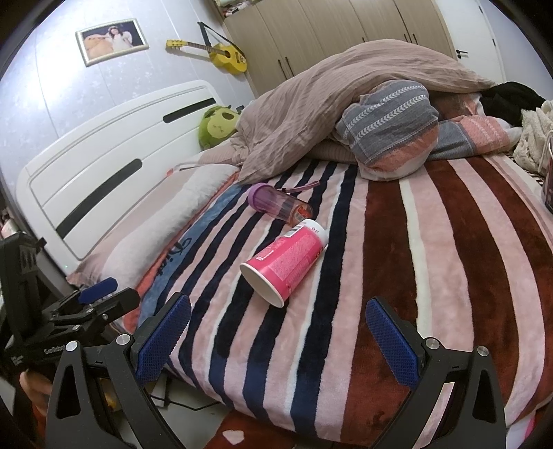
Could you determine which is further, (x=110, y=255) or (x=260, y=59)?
(x=260, y=59)

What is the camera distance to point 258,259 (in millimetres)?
274

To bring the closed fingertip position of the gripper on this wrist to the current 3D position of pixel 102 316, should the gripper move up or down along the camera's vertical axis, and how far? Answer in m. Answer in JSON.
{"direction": "down", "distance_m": 0.029}

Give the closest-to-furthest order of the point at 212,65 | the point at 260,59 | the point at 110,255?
the point at 110,255 → the point at 212,65 → the point at 260,59

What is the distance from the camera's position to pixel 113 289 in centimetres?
20.6

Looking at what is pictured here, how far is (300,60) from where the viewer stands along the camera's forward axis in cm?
150.7

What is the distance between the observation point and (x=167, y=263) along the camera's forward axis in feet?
1.615

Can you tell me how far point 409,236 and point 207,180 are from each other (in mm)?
640

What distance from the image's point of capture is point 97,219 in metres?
0.653

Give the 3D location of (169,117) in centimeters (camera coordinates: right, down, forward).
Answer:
(-60.8, -67.8, 97.0)

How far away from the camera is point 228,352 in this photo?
267 millimetres

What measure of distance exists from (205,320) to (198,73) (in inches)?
70.07

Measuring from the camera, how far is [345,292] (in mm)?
268

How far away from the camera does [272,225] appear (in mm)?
459

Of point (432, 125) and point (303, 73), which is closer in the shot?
point (432, 125)

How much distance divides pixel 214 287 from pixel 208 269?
0.066 metres

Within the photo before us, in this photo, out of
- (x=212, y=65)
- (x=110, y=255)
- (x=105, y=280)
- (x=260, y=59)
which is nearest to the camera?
(x=105, y=280)

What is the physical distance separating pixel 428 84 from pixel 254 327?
720mm

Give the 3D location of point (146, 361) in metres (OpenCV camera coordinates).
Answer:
(-0.050, 0.049, 0.060)

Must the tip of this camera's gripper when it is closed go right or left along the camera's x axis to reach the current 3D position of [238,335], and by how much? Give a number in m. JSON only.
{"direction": "left", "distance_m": 0.054}

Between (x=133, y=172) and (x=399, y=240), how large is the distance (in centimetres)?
104.5

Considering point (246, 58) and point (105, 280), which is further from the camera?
point (246, 58)

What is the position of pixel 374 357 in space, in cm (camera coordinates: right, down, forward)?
(10.9, 13.4, 18.7)

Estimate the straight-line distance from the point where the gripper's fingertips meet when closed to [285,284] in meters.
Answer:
0.144

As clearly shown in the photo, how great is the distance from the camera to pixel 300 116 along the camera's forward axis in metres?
0.560

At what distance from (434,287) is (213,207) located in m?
0.611

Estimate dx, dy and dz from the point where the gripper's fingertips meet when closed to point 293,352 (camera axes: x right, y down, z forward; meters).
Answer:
(0.021, 0.108, 0.106)
